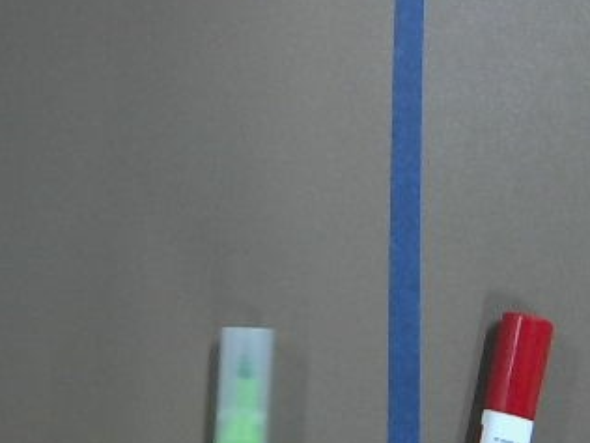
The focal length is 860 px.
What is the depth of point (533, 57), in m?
0.295
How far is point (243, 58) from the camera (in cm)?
29.5
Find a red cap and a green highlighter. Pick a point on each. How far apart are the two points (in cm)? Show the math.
Red cap: pixel (525, 335), depth ~ 26.5 cm
Green highlighter: pixel (247, 348), depth ~ 27.3 cm
Difference in the image plane ~ 8.6 cm
Depth difference = 27.3 - 26.5 = 0.8 cm
Distance = sqrt(difference in the image plane**2 + depth difference**2) = sqrt(8.6**2 + 0.8**2) = 8.6 cm
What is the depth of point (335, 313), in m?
0.278
